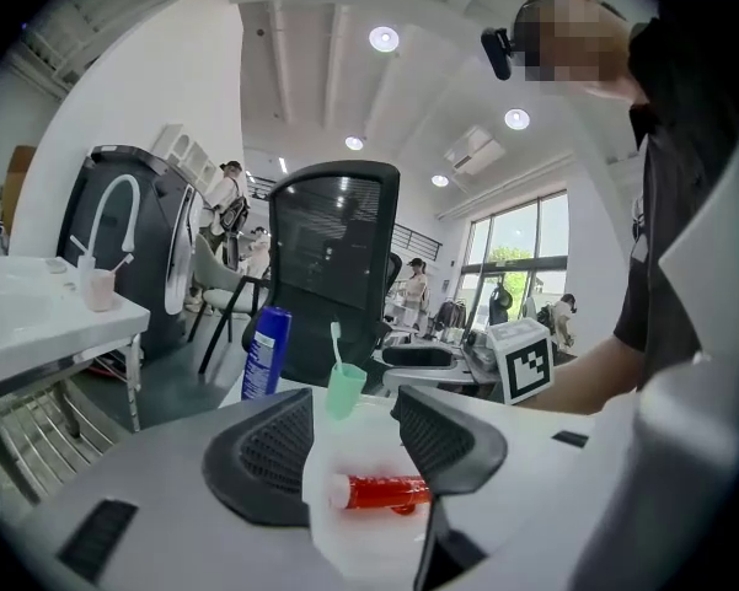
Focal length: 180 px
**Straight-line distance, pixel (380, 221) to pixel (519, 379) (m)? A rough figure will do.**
about 0.34 m

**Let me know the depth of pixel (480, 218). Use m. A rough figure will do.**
about 5.56 m

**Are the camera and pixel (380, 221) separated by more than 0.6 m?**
no

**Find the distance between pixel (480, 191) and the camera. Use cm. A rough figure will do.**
about 487 cm

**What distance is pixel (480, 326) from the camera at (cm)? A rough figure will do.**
about 465 cm

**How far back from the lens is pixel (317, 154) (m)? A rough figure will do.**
about 4.87 m

